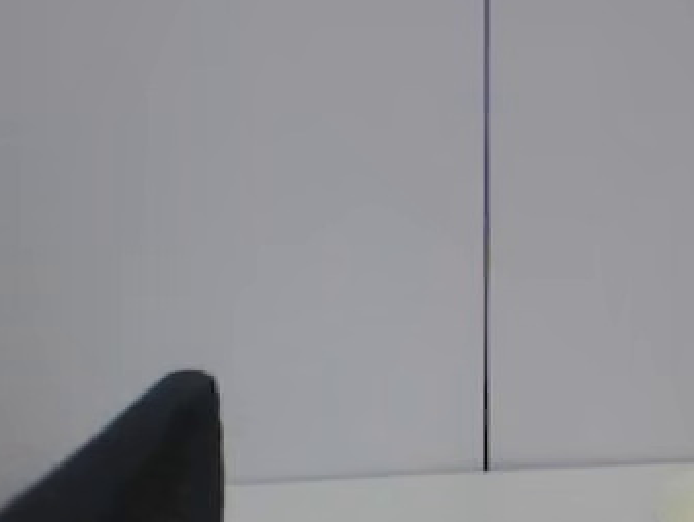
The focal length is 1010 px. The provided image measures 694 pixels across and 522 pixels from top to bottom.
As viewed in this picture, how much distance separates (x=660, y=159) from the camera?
2.320ft

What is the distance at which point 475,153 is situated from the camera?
710 mm

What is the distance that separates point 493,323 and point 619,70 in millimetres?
211

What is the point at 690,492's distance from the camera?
0.57m

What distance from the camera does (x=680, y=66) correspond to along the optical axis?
0.68m

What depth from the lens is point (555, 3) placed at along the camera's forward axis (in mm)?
667

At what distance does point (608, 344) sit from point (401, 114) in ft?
0.79

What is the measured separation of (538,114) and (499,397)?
8.92 inches

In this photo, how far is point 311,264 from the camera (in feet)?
2.45

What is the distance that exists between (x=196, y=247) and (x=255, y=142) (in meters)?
0.09

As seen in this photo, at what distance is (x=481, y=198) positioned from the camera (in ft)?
2.37

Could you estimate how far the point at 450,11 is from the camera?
67.3 cm

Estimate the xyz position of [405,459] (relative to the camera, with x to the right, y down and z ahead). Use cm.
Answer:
(4.7, 15.4, 80.5)

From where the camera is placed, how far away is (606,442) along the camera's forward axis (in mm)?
796

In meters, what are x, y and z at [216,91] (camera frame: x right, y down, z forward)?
(-0.089, -0.117, 0.700)

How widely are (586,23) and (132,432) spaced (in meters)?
0.62

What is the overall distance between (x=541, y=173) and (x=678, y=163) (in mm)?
100

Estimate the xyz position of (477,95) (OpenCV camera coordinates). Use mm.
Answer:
(91, -115, 694)
